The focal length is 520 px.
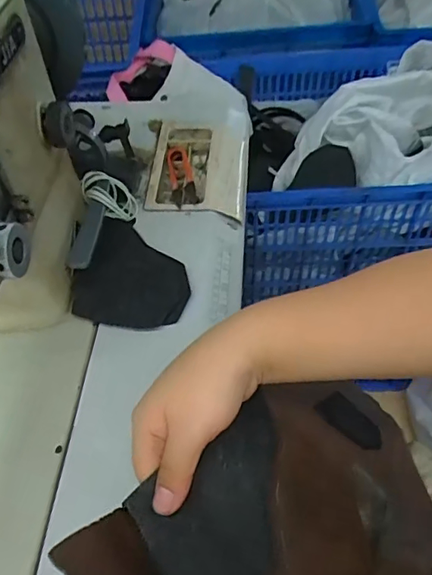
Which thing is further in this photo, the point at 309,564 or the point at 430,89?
the point at 430,89

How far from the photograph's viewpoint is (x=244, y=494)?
0.324 m

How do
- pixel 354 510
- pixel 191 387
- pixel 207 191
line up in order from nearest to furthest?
pixel 191 387, pixel 354 510, pixel 207 191

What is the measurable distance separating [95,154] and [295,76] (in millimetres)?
578

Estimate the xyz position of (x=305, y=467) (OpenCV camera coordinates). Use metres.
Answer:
(0.062, 0.124, 0.350)

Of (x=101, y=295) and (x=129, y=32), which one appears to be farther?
(x=129, y=32)

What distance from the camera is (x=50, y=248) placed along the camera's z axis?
42.3cm

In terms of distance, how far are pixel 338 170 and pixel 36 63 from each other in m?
0.569

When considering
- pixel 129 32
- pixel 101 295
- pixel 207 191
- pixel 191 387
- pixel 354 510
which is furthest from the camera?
pixel 129 32

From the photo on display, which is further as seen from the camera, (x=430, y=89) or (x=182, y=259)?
(x=430, y=89)

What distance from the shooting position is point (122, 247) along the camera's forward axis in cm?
50.4

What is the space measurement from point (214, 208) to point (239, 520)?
0.315 metres

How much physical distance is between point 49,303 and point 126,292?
0.226ft

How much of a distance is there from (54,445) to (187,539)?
0.133 m

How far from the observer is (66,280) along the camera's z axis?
0.450 metres

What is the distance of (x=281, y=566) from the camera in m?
0.309

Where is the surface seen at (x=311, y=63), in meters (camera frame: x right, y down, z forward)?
(0.170, -0.399, 0.962)

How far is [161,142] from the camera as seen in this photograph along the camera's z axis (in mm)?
597

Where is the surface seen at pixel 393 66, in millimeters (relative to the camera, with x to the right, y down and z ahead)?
(315, -392, 966)

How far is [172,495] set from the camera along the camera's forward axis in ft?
0.999

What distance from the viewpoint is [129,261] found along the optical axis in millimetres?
491

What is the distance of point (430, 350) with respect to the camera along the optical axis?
347mm
